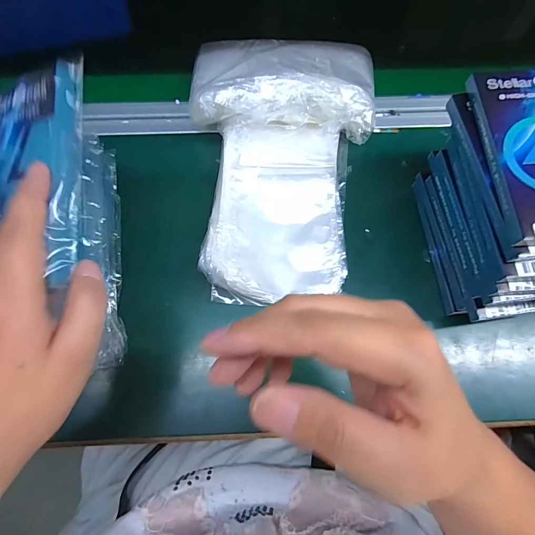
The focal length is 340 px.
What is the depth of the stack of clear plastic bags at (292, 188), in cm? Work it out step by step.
Opposite edges: (267, 40), (267, 305)
Physical span ≈ 25.0 cm
Span in the image = 305 - 40 = 265 px
Distance from the camera = focal length * physical span / span in the image = 340 * 25.0 / 265 = 32.1 cm
